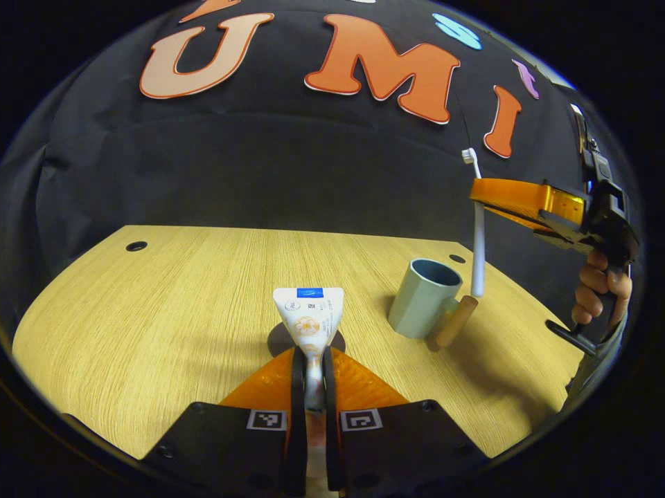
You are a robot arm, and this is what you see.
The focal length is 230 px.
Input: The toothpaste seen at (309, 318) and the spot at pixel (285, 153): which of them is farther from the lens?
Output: The spot at pixel (285, 153) lies farther out.
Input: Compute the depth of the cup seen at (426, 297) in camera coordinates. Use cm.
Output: About 23.5 cm from the camera.
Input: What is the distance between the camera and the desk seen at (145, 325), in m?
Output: It's about 0.181 m away.
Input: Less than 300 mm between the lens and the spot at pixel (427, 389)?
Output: yep
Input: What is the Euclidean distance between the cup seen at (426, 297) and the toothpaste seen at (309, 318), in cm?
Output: 16.1 cm
